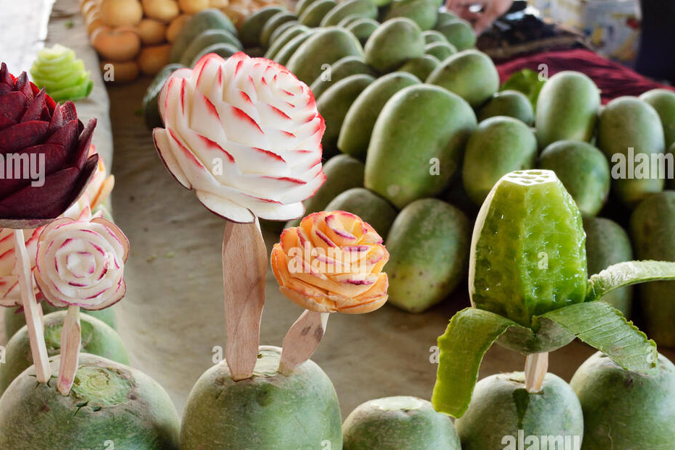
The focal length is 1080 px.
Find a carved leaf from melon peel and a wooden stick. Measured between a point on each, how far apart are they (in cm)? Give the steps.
Carved leaf from melon peel: at (644, 275), depth: about 65.6 cm
Wooden stick: at (243, 295), depth: about 61.1 cm
Difference in the image plane: about 24.1 cm
Depth difference = 65.6 - 61.1 = 4.5 cm
Distance = sqrt(difference in the image plane^2 + depth difference^2) = sqrt(24.1^2 + 4.5^2) = 24.5 cm
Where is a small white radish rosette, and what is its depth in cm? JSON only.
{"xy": [242, 137], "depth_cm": 54.4}
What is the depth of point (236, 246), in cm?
59.7
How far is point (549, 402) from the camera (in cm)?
69.4
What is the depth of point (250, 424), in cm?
62.6
